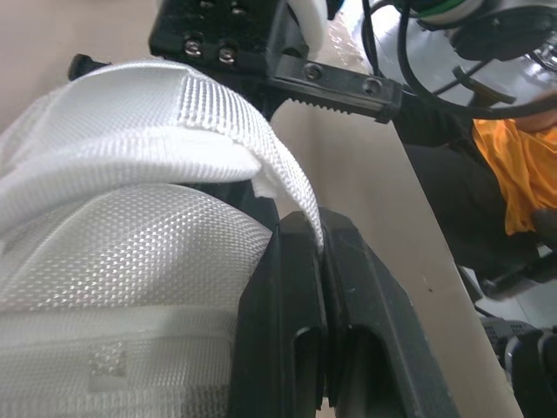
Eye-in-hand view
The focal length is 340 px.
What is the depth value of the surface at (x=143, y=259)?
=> The camera is 7.4 cm from the surface at (x=143, y=259).
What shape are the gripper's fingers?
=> Long and tapered
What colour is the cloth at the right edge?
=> The cloth at the right edge is orange.
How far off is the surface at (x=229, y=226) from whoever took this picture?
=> 8.3 cm.
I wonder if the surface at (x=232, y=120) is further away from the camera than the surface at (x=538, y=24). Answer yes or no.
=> no
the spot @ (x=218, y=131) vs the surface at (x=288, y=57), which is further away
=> Probably the surface at (x=288, y=57).
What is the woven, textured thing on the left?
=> It is a piece of white mesh-like fabric, perhaps a bag.
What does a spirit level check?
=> Whether a surface is level
